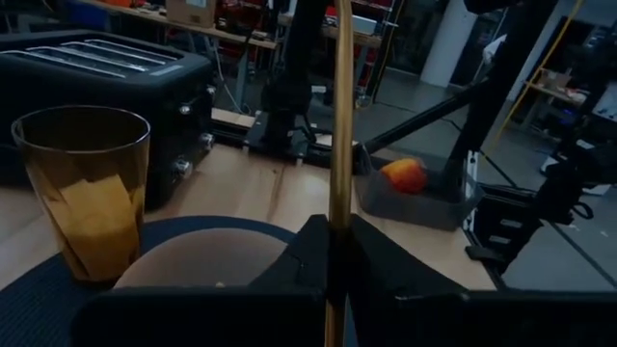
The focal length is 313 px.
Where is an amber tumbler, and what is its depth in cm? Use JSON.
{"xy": [82, 194], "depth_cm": 23.9}
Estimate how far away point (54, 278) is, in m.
0.296
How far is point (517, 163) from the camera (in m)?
3.444
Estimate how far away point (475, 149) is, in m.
0.596
